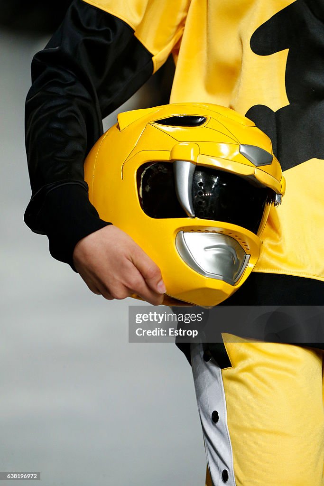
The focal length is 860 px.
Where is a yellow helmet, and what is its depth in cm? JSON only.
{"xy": [188, 193], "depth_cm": 120.0}
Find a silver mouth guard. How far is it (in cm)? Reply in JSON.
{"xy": [212, 255], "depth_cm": 122.7}
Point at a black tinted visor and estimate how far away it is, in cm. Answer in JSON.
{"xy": [204, 195], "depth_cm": 122.1}
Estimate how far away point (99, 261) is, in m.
1.210
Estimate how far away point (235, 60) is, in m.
1.450
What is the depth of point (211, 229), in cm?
122.5
